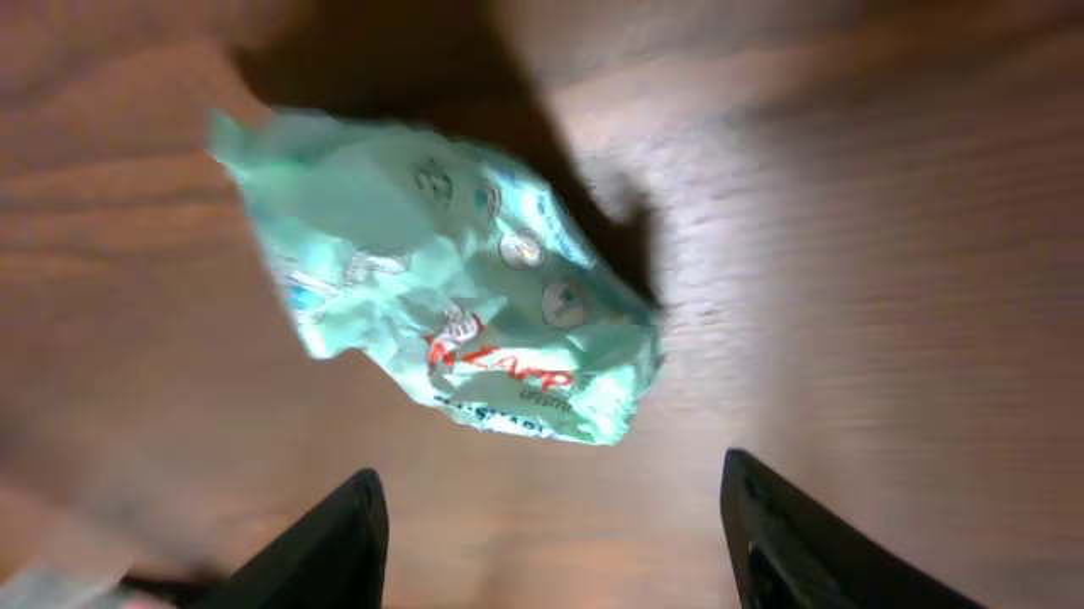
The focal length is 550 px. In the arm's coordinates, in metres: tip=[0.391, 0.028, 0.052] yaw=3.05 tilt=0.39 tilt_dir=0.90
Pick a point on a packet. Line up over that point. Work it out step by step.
Packet: at (444, 305)
Spot straight below the gripper: (572, 356)
Error right in the picture: about -0.026 m
Error up in the picture: about 0.013 m
Picture right, in the arm's axes = (cos(yaw), sin(yaw)) = (cos(3.05), sin(3.05)) = (-0.996, 0.091)
Picture up, in the arm's axes = (-sin(yaw), cos(yaw)) = (-0.091, -0.996)
Move = error right * picture right + error up * picture up = -0.026 * (-0.996, 0.091) + 0.013 * (-0.091, -0.996) = (0.025, -0.015) m
New position = tip + move = (0.391, 0.028) + (0.025, -0.015) = (0.416, 0.013) m
Distance to move = sqrt(0.025^2 + (-0.015)^2) = 0.029 m
Lined up to begin with (within 0.02 m)? 0.029 >= 0.02, so no
